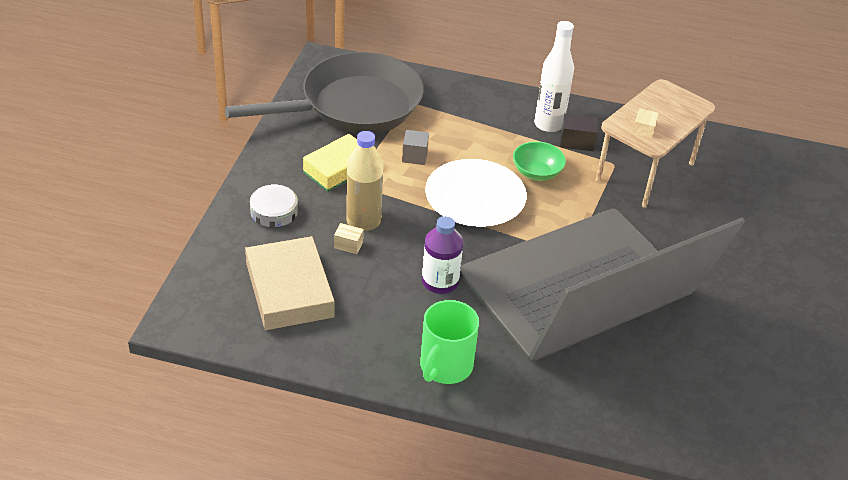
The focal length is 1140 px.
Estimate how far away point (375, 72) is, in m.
2.37
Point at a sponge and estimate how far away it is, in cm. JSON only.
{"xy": [330, 163], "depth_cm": 211.1}
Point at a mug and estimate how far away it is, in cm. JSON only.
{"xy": [446, 353], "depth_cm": 175.1}
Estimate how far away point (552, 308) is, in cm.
191.4
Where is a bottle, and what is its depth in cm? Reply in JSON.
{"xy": [442, 257], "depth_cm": 188.0}
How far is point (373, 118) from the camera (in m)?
2.27
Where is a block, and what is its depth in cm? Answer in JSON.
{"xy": [579, 132], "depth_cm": 221.4}
